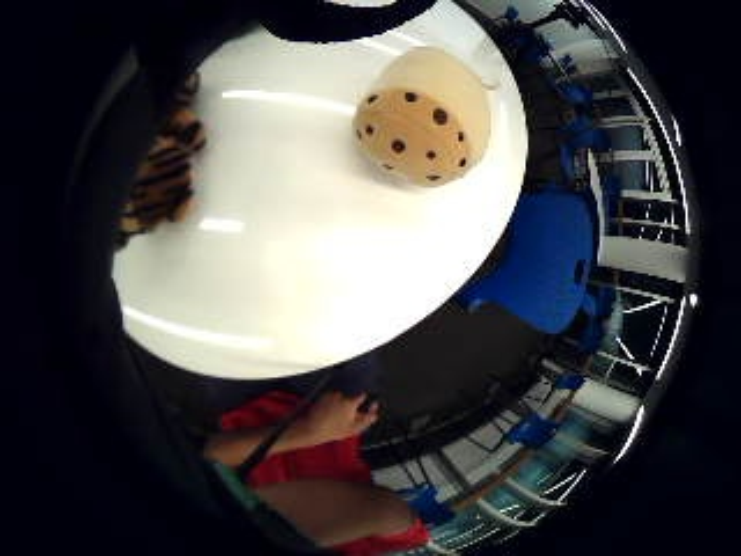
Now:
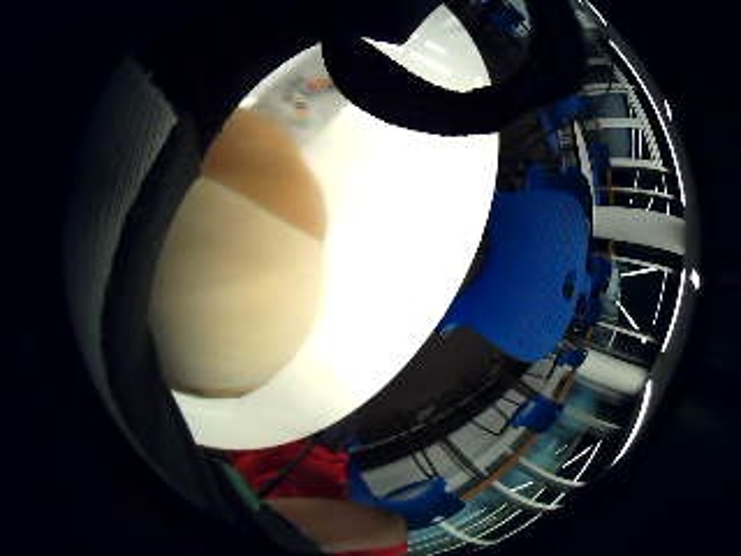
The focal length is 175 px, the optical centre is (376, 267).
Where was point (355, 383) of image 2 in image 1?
[450, 268]
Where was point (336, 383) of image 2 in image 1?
[441, 261]
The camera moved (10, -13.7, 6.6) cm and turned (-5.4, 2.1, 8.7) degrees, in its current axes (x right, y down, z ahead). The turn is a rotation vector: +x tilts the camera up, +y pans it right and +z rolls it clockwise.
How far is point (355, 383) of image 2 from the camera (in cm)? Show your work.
Match in image 1: (450, 268)
Lens distortion: too large to triangulate
Depth ≈ 14.0 cm
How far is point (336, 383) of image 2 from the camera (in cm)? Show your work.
Match in image 1: (441, 261)
Lens distortion: too large to triangulate
Depth ≈ 13.2 cm
